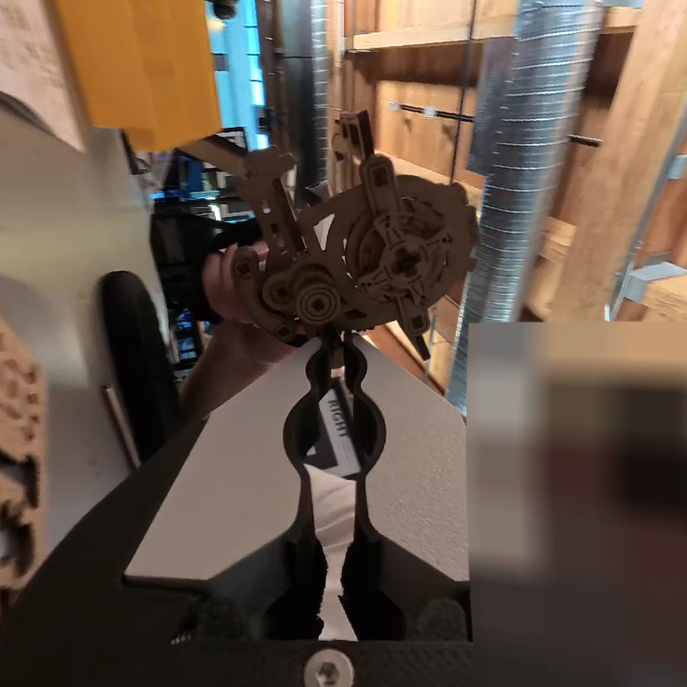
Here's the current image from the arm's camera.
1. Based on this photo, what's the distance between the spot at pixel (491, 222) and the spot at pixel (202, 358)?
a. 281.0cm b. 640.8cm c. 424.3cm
a
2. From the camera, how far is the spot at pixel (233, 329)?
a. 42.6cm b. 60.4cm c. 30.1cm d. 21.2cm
c
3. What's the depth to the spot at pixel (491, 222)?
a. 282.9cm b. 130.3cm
a
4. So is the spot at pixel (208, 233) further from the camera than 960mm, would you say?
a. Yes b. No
a
